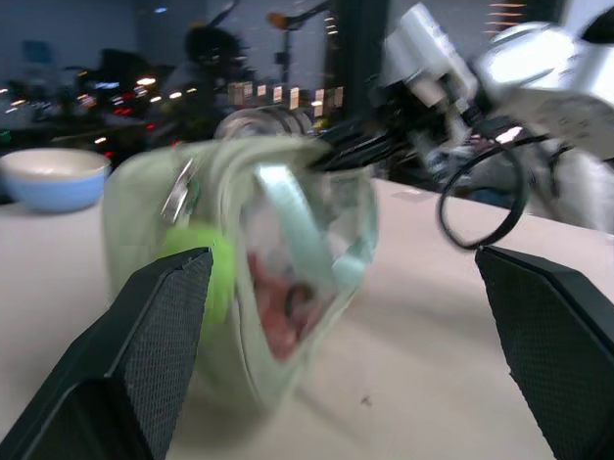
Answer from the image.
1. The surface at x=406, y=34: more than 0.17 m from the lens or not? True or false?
True.
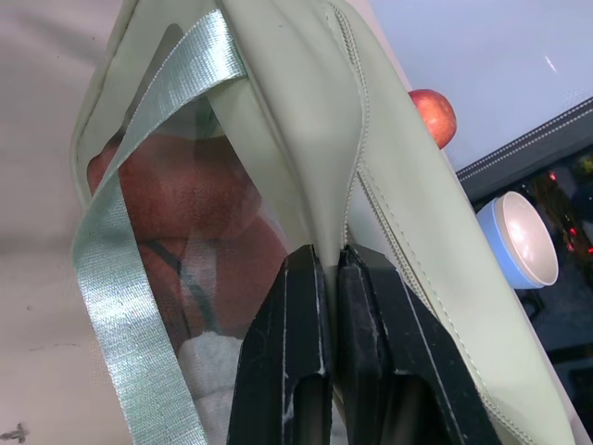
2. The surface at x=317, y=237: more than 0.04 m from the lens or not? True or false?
True.
